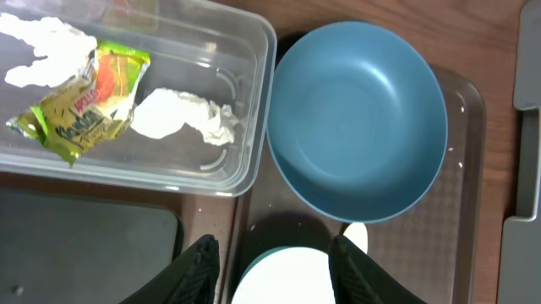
To turn away from the brown serving tray @ (x=421, y=243), should the wrist camera pan right or left?

left

Where should a text box go to avoid covering the white tissue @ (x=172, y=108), right or left?

right

Someone who gets it right says the white tissue is on which side of the gripper in the camera view, right or left?

left

Pulling the brown serving tray @ (x=421, y=243) toward the side edge of the photo it's farthest from: left or right?

left

